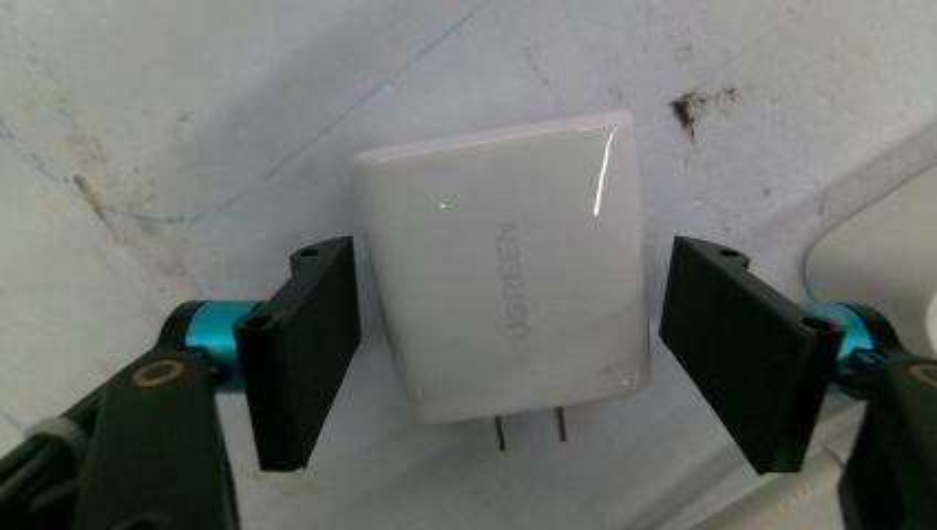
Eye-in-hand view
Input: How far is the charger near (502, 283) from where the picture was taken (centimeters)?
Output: 7.8 centimeters
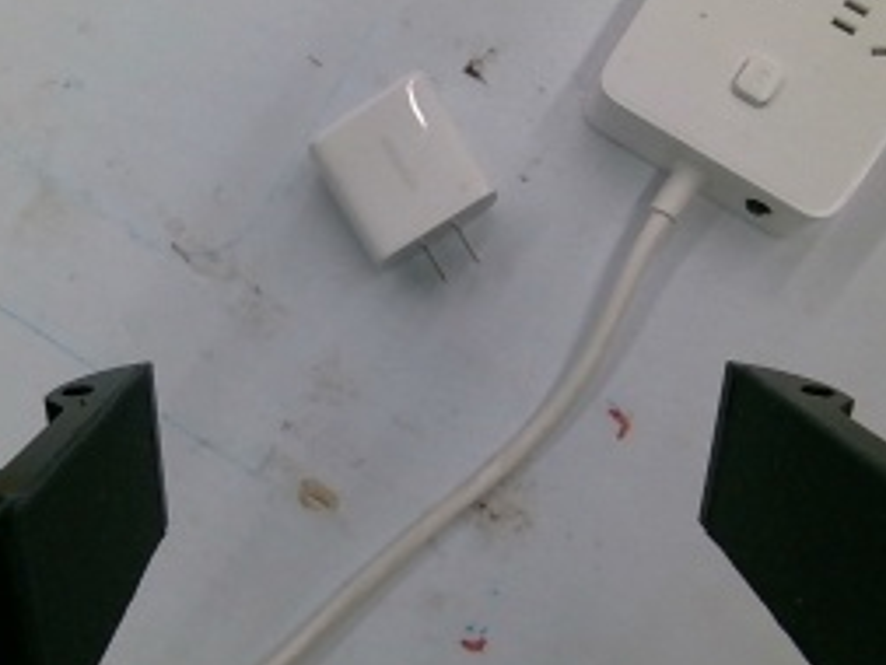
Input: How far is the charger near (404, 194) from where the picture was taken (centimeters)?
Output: 24.9 centimeters
